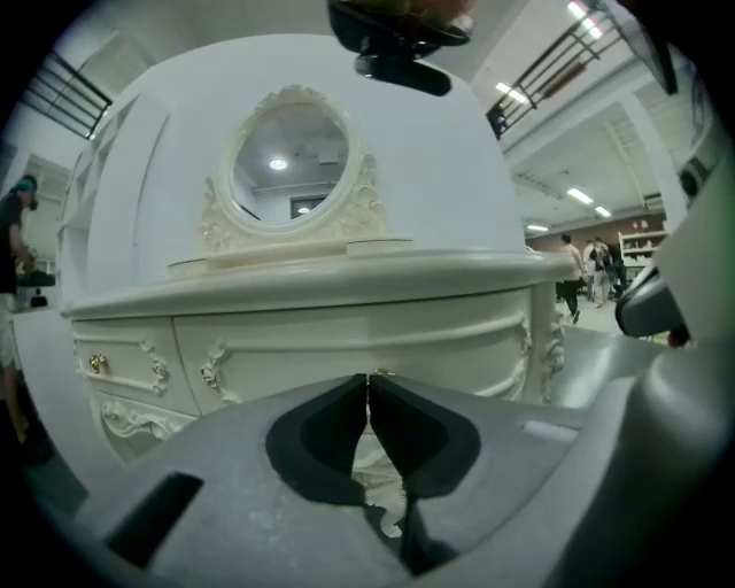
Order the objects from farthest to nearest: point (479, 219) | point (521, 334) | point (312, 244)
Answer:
point (479, 219) → point (312, 244) → point (521, 334)

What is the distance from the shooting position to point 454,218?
584 millimetres

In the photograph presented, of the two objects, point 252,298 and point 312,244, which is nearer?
point 252,298

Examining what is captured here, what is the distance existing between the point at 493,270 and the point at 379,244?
31.3 cm

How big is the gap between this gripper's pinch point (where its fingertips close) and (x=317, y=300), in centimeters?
7.1

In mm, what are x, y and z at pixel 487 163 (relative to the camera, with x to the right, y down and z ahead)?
(554, -618, 615)

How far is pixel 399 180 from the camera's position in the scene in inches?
21.57

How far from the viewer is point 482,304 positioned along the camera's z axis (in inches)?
5.47

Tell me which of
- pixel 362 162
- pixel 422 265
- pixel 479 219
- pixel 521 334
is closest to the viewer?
pixel 422 265

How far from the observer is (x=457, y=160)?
58.5 centimetres

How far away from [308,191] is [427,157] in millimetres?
475

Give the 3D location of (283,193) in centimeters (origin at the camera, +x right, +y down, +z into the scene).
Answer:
(-29.6, -34.3, 50.8)

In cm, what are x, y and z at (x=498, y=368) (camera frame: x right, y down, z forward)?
(13.1, 7.6, 14.6)

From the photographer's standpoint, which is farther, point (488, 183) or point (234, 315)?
point (488, 183)

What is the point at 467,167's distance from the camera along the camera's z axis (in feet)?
1.950

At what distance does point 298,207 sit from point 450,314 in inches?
22.57

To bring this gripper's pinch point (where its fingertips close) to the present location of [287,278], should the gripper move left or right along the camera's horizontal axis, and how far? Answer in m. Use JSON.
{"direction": "left", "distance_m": 0.069}

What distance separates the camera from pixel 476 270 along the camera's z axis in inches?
4.73

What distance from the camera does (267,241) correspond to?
0.468 m

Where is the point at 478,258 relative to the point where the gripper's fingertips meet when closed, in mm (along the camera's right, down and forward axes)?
(76, -81, 12)

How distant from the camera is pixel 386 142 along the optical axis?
0.534 metres

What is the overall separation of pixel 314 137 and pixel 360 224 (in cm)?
42.2

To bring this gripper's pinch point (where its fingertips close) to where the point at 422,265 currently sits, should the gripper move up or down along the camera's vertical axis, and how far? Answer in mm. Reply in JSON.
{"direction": "up", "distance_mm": 73}

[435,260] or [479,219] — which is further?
[479,219]

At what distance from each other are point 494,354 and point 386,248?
32.7 centimetres

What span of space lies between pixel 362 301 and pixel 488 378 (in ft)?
0.483

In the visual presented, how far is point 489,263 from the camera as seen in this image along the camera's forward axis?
12.3cm
